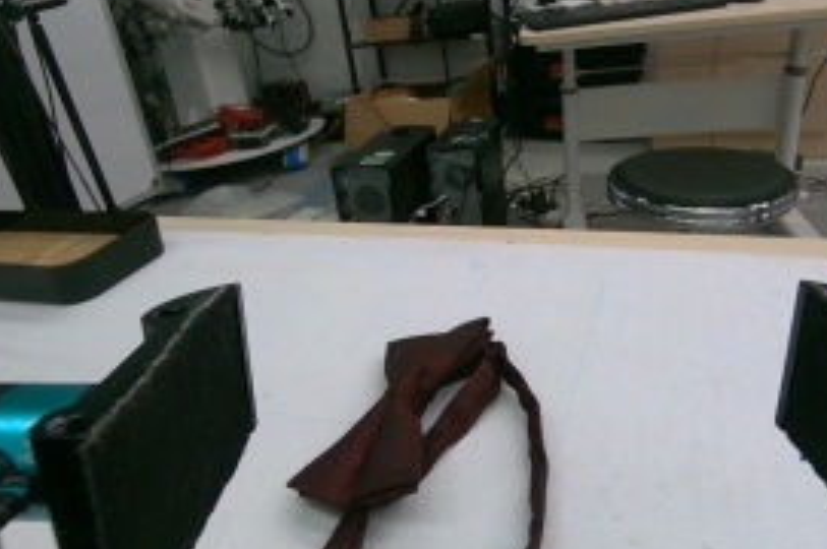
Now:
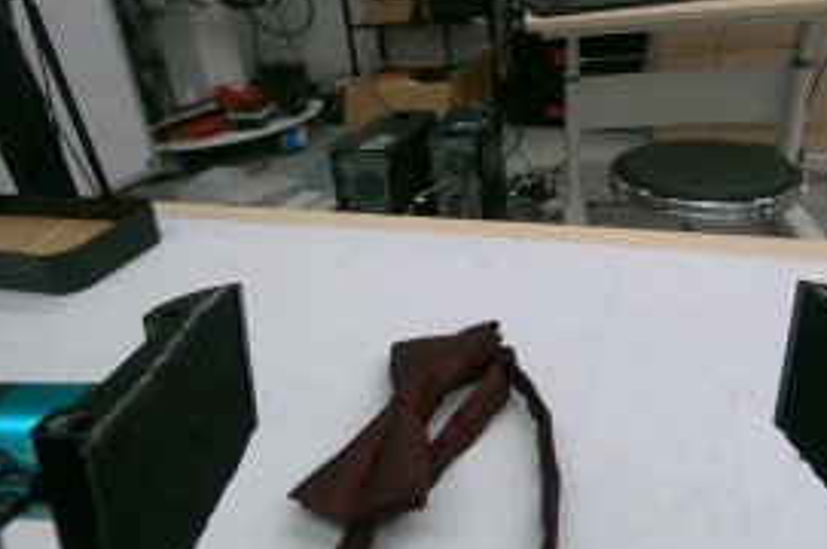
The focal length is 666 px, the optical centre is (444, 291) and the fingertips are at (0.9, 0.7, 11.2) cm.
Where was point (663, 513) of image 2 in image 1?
[648, 494]
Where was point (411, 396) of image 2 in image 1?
[405, 389]
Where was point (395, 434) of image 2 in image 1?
[388, 425]
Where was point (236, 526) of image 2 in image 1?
[236, 514]
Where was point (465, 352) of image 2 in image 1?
[457, 347]
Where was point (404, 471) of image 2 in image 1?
[397, 458]
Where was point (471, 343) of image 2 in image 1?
[463, 339]
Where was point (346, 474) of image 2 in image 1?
[342, 463]
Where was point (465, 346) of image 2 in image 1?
[457, 341]
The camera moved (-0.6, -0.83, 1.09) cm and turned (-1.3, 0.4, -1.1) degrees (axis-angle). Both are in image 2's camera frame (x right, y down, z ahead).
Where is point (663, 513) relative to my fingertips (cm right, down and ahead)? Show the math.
Match in image 1: (648, 494)
Lens distortion: small
With the camera's turn undone = (648, 494) rotated by (1.3, -0.4, 1.1) degrees = (638, 481)
Disparity in y = 481 - 513 = -32 px
Pixels from centre = 481 - 291 = 190 px
Depth = (focal length * move down - pixels from centre * move ahead) / disparity = (666 * (-0.83) - 190 * 1.09) / (-32) = (-552.78 - 207.1) / (-32) = -759.88 / (-32) = 23.7 cm
Right of the camera = (x - centre x) * depth / focal length = (663 - 444) * 23.7 / 666 = 7.8 cm
Down from the camera = (y - centre y) * depth / focal length = (513 - 291) * 23.7 / 666 = 7.9 cm
From the fingertips = (right, down, depth) - fingertips = (7.8, 7.9, 23.7) - (0.9, 0.7, 11.2) = (6.9, 7.2, 12.5) cm
If I closed now, would that point be between the fingertips? no
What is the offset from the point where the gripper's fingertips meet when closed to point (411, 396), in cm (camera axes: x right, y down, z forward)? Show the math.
Match in image 1: (405, 389)
Lens distortion: small
With the camera's turn undone = (405, 389) rotated by (1.3, -0.4, 1.1) degrees = (399, 373)
Disparity in y = 373 - 396 = -23 px
Pixels from centre = 373 - 291 = 82 px
Depth = (focal length * move down - pixels from centre * move ahead) / disparity = (666 * (-0.83) - 82 * 1.09) / (-23) = (-552.78 - 89.38) / (-23) = -642.16 / (-23) = 27.9 cm
Right of the camera = (x - centre x) * depth / focal length = (411 - 444) * 27.9 / 666 = -1.4 cm
Down from the camera = (y - centre y) * depth / focal length = (396 - 291) * 27.9 / 666 = 4.4 cm
From the fingertips = (right, down, depth) - fingertips = (-1.4, 4.4, 27.9) - (0.9, 0.7, 11.2) = (-2.3, 3.7, 16.7) cm
If I closed now, would that point be between the fingertips? no
